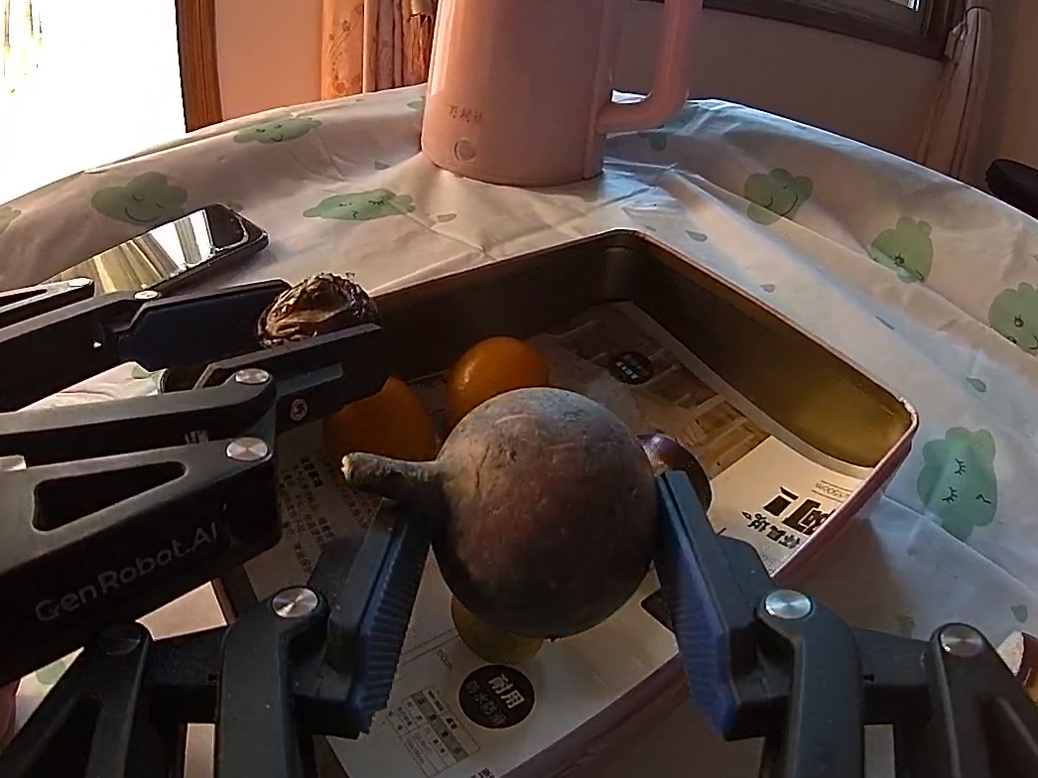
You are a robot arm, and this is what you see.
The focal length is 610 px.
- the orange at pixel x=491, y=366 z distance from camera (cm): 20
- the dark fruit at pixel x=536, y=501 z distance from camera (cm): 10
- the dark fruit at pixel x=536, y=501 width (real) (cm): 4
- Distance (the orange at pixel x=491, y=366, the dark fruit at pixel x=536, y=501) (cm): 10
